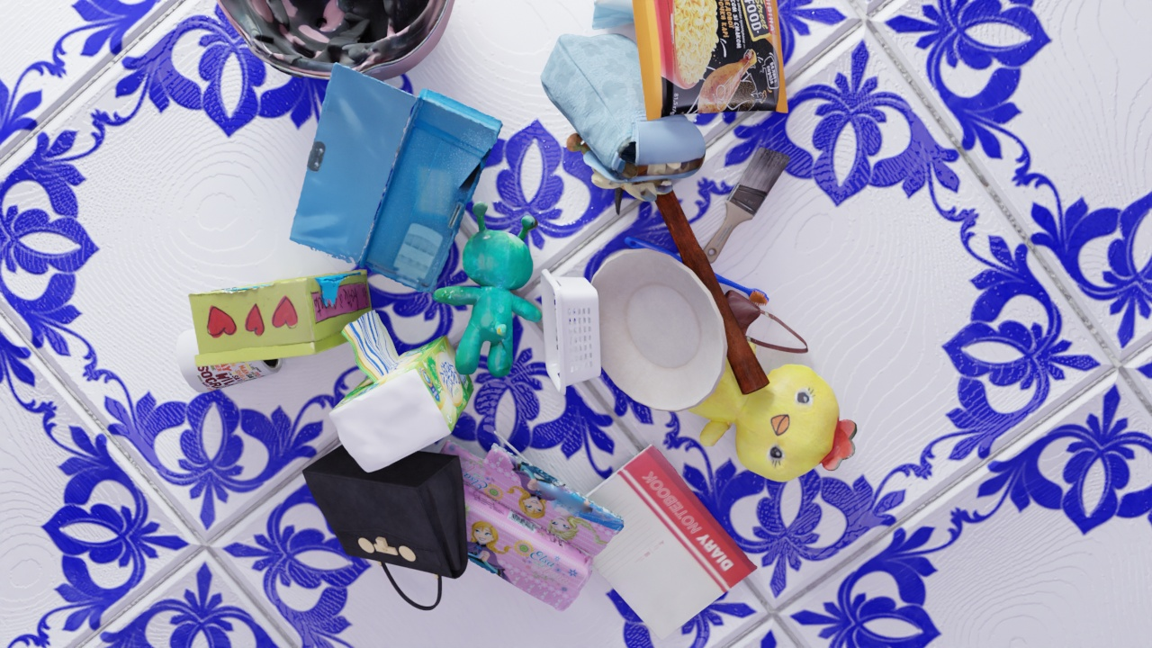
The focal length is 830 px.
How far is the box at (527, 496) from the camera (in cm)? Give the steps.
Opposite edges: (433, 446), (599, 552)
True span parallel to the image plane: about 23.1 cm
Span in the image = sqrt((599 - 433)^2 + (552 - 446)^2) = 197 px
Distance from the camera = focal length * true span / span in the image = 830 * 23.1 / 197 = 97.3 cm
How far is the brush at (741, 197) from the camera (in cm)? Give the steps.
Opposite edges: (775, 150), (709, 261)
True span parallel to the image plane: about 14.7 cm
Span in the image = sqrt((775 - 709)^2 + (261 - 150)^2) = 129 px
Distance from the camera = focal length * true span / span in the image = 830 * 14.7 / 129 = 94.6 cm
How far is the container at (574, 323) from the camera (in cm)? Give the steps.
Opposite edges: (559, 276), (564, 391)
True span parallel to the image plane: about 13.0 cm
Span in the image = sqrt((564 - 559)^2 + (391 - 276)^2) = 115 px
Distance from the camera = focal length * true span / span in the image = 830 * 13.0 / 115 = 93.8 cm
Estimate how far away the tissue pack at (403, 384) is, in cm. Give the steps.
Opposite edges: (372, 310), (372, 472)
True span parallel to the image plane: about 17.4 cm
Span in the image = 472 - 310 = 162 px
Distance from the camera = focal length * true span / span in the image = 830 * 17.4 / 162 = 89.1 cm
